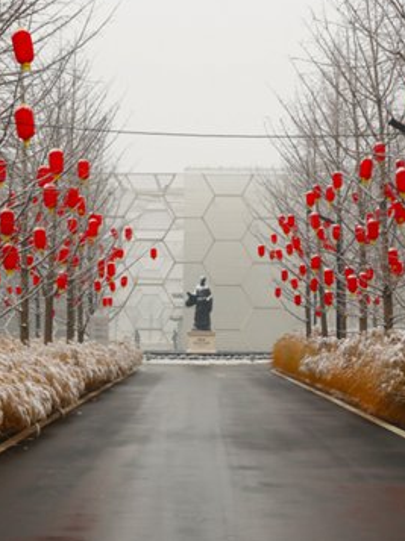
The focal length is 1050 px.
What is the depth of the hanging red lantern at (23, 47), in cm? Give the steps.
Edge pixels: (19, 29), (27, 70)
Physical size ≈ 34.5 cm
Apparent size = √((27 − 19)² + (70 − 29)²) = 42 px
Distance = focal length × physical size / apparent size = 1050 × 34.5 / 42 = 862.5 cm
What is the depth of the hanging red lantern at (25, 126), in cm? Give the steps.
Edge pixels: (22, 105), (28, 142)
Physical size ≈ 38.0 cm
Apparent size = √((28 − 22)² + (142 − 105)²) = 37 px
Distance = focal length × physical size / apparent size = 1050 × 38.0 / 37 = 1078.4 cm
